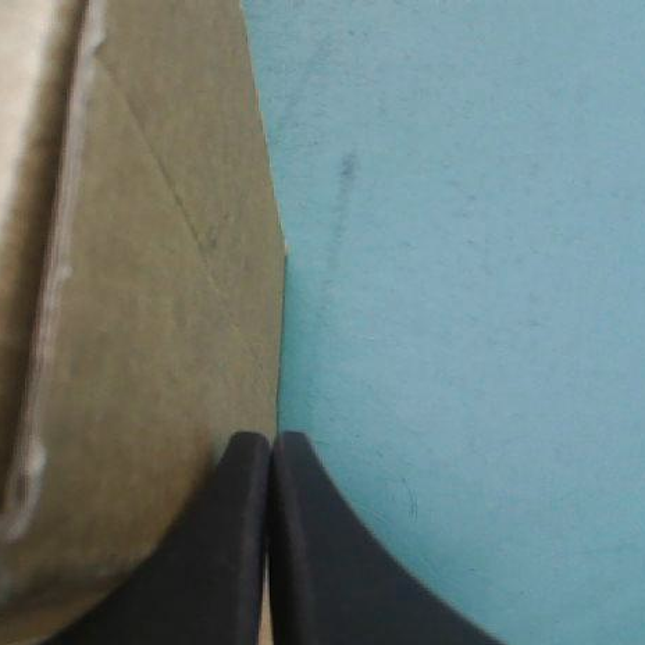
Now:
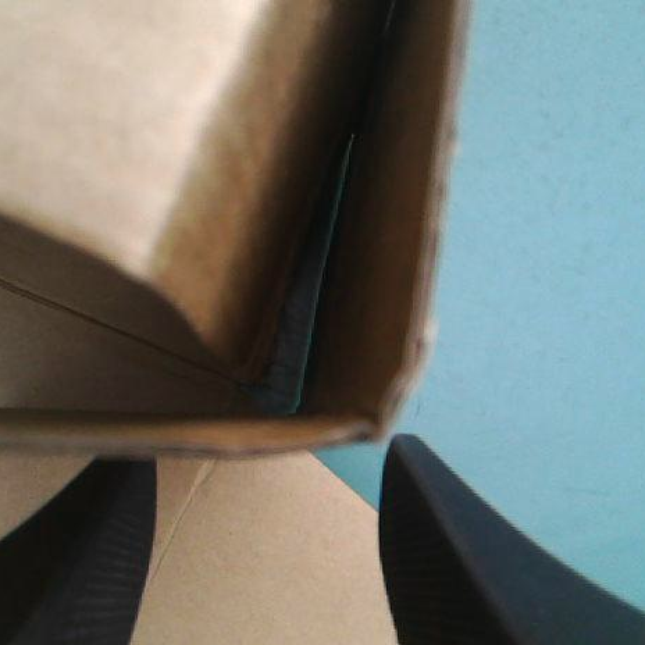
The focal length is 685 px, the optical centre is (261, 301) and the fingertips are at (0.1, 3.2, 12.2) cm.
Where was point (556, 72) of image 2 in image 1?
[454, 142]
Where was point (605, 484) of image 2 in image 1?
[629, 537]
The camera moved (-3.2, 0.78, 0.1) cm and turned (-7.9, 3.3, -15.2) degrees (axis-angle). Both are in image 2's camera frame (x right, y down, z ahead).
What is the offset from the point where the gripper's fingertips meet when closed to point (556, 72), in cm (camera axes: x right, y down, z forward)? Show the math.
Same point in image 1: (454, 142)
Lens distortion: small
With the camera's turn undone = (454, 142) rotated by (7.9, -3.3, 15.2) degrees = (467, 96)
Parallax in x = 467 − 556 = -89 px
Pixels from centre = 467 − 261 = 206 px
Depth = (focal length × move right − pixels from centre × move ahead) ÷ parallax = (685 × (-3.2) − 206 × 0.1) ÷ (-89) = (-2192 − 20.6) ÷ (-89) = -2212.6 ÷ (-89) = 24.9 cm
Right of the camera = (x − centre x) × depth ÷ focal length = (556 − 261) × 24.9 ÷ 685 = 10.7 cm
Down from the camera = (y − centre y) × depth ÷ focal length = (72 − 301) × 24.9 ÷ 685 = -8.3 cm
From the fingertips = (right, down, depth) − fingertips = (10.7, -8.3, 24.9) − (0.1, 3.2, 12.2) = (10.6, -11.5, 12.7) cm
Is that point where the fingertips would close? no
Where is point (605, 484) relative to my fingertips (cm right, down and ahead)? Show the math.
Same point in image 1: (629, 537)
Lens distortion: small
With the camera's turn undone = (629, 537) rotated by (7.9, -3.3, 15.2) degrees = (508, 508)
Parallax in x = 508 − 605 = -97 px
Pixels from centre = 508 − 261 = 247 px
Depth = (focal length × move right − pixels from centre × move ahead) ÷ parallax = (685 × (-3.2) − 247 × 0.1) ÷ (-97) = (-2192 − 24.7) ÷ (-97) = -2216.7 ÷ (-97) = 22.9 cm
Right of the camera ≈ 11.3 cm
Down from the camera ≈ 6.0 cm
From the fingertips = (right, down, depth) − fingertips = (11.3, 6.0, 22.9) − (0.1, 3.2, 12.2) = (11.2, 2.8, 10.7) cm
Is that point where the fingertips would close? no
